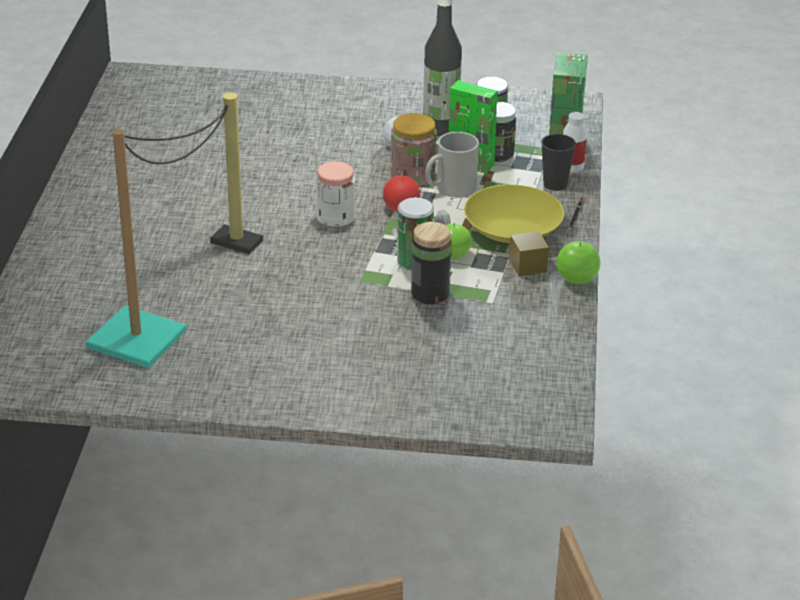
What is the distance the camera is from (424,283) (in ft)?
10.345

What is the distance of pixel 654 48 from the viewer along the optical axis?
5522mm

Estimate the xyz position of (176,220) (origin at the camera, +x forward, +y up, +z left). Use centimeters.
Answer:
(340.0, 15.2, 42.7)

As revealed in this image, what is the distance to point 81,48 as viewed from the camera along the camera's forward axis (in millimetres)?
3681

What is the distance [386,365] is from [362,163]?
0.667m

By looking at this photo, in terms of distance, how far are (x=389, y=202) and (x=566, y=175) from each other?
36.2 cm

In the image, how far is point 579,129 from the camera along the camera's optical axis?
11.539 ft

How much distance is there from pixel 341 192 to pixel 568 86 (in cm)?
53.2

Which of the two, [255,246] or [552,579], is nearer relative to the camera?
[255,246]

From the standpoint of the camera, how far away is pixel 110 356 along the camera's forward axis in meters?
3.050

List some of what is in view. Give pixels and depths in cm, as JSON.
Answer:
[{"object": "block", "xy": [528, 253], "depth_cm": 323.8}, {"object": "cup", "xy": [557, 160], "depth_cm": 345.7}]

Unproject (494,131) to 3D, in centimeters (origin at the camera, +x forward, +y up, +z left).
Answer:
(352.4, 33.3, -18.7)

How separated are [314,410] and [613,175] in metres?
2.161

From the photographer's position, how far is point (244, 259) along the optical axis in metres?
3.296

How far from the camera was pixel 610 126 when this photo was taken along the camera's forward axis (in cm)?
512.3

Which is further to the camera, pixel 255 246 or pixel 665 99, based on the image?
pixel 665 99

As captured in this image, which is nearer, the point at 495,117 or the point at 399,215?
the point at 399,215

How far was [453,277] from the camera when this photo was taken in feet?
10.679
